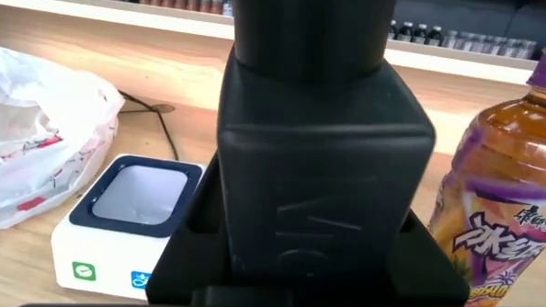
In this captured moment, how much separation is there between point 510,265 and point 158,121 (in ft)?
1.670

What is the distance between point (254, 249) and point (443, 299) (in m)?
0.043

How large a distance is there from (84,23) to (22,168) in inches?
15.86

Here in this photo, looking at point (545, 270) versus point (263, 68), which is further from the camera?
point (545, 270)

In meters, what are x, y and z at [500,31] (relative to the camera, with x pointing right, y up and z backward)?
(1.257, 0.675, -1.683)

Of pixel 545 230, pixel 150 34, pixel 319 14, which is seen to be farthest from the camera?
pixel 150 34

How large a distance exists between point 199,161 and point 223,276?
0.378 m

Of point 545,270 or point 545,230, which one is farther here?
point 545,270

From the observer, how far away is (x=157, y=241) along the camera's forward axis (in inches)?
8.54

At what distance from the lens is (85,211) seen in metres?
0.233

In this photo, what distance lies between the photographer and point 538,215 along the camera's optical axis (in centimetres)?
15.7

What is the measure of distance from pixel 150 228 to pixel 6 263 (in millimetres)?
146

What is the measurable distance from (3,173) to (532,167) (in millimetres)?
420

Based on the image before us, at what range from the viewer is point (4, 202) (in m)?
0.276

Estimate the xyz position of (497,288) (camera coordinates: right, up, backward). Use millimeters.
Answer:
(144, -86, -193)

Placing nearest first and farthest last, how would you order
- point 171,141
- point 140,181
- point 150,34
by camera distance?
point 140,181 → point 171,141 → point 150,34

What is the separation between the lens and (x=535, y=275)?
32.0 cm

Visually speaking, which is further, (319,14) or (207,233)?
(207,233)

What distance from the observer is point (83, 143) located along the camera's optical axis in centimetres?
35.0

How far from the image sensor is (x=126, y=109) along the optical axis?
0.554m

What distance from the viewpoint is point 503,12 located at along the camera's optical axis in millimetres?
1668

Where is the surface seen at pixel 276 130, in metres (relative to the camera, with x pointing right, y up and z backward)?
(0.000, 0.004, -0.050)

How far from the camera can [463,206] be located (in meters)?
0.186
